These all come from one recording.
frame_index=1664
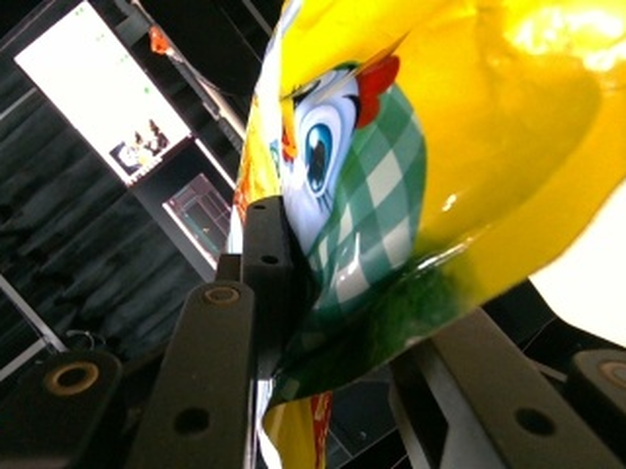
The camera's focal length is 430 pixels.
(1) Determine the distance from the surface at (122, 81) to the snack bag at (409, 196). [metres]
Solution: 2.26
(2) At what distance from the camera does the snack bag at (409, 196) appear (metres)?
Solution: 0.06
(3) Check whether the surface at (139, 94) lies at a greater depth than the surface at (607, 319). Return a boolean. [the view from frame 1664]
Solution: true
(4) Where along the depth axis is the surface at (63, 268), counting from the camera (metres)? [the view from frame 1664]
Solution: 2.44
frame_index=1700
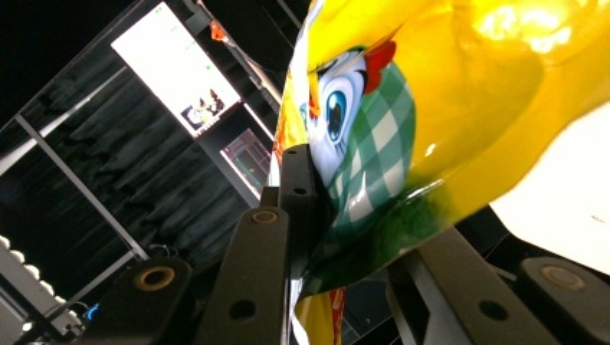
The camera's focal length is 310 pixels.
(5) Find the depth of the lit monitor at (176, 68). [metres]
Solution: 2.05
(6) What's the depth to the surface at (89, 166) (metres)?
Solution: 2.57
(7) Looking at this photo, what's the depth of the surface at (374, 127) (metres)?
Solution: 0.07
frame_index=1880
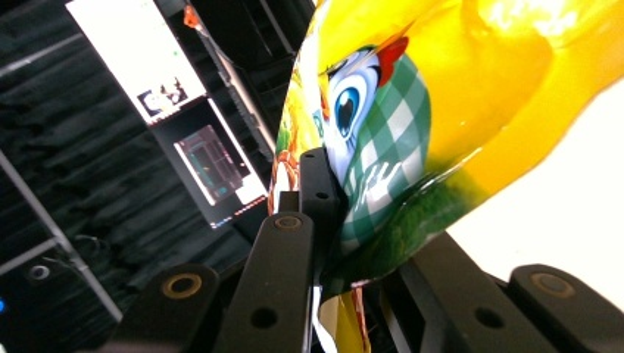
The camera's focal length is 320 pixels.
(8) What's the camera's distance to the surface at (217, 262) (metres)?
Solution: 2.46
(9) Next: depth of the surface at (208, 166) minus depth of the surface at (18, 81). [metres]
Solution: -0.33
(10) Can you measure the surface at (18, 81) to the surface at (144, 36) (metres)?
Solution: 1.18
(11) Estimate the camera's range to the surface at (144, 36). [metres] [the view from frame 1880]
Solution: 1.93
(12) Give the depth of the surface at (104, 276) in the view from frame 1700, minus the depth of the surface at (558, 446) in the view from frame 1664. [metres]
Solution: 2.34
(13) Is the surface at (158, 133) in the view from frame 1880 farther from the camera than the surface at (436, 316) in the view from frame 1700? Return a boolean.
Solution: true
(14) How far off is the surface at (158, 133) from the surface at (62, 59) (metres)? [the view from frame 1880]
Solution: 1.16
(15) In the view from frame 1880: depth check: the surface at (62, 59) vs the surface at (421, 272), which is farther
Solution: surface at (62, 59)
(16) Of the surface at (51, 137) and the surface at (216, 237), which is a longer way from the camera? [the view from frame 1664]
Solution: surface at (51, 137)
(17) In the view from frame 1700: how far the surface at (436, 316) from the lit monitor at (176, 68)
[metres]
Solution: 2.29
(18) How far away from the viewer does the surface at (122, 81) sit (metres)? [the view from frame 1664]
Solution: 1.98
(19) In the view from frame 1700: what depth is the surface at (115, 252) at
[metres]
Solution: 2.49
